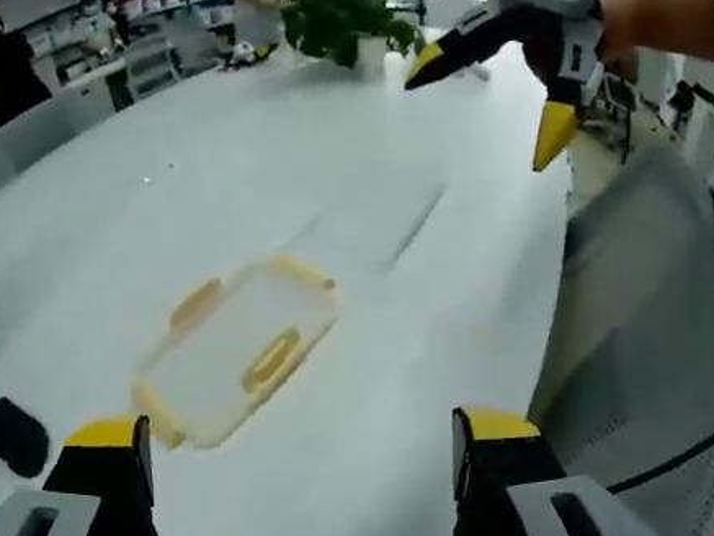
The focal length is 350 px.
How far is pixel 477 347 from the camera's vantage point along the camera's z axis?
281mm

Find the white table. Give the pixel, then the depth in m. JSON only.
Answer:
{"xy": [260, 174], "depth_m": 0.476}

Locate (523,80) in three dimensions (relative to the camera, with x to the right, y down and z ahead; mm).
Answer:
(533, -552, 860)

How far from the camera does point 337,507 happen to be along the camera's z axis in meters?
0.194

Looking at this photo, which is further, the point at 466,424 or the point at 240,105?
the point at 240,105

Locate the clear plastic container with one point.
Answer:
(236, 348)

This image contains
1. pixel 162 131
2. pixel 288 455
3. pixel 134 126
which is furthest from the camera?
pixel 134 126

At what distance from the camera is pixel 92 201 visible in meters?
0.454

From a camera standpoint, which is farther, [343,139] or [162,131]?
[162,131]

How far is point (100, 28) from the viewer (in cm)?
250.1

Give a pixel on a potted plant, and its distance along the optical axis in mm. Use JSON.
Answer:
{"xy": [342, 18], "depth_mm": 656}

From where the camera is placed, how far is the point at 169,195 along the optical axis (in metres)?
0.451

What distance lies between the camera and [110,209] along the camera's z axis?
0.434 meters

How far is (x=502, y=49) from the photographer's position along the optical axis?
1219 mm

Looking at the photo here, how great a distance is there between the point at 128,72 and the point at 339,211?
2786 millimetres

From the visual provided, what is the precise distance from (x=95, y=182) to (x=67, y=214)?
0.101 metres

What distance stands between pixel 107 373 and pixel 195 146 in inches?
17.89

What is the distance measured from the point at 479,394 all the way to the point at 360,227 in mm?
220

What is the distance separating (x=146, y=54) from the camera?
6.633 feet

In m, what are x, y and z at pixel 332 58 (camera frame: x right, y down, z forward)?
(-0.045, -0.535, 0.771)

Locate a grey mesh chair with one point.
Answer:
(652,288)
